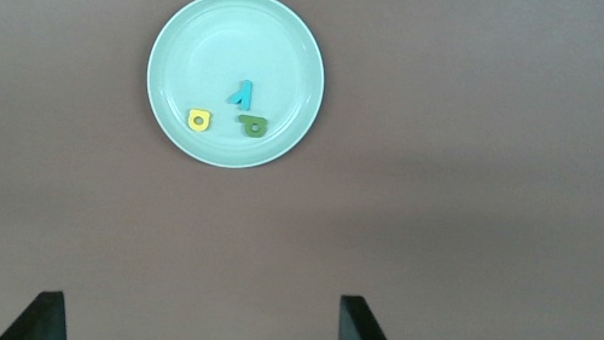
From the wrist camera view, how far is the green plate at [234, 24] from the fingertips?
41.2 cm
